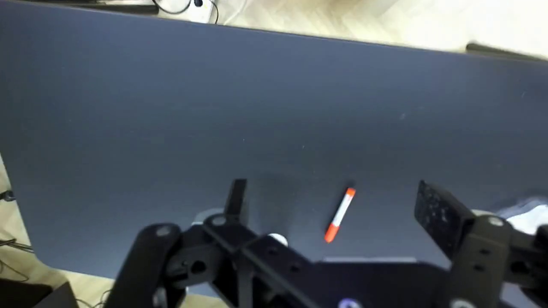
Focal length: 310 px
If I'm looking through this camera, how far away is the spot at pixel (133,100)?
A: 25 inches
B: 9 inches
C: 41 inches
D: 15 inches
A: 25 inches
How far into the scene is the spot at pixel (479,155), counting from the camera?
A: 11 inches
B: 23 inches
B: 23 inches
what is distance of the spot at pixel (411,15) to the camera
A: 144 inches
B: 247 inches
C: 49 inches
D: 84 inches
C: 49 inches
camera distance: the spot at pixel (132,199) less than the spot at pixel (244,67)?
A: Yes
B: No
B: No
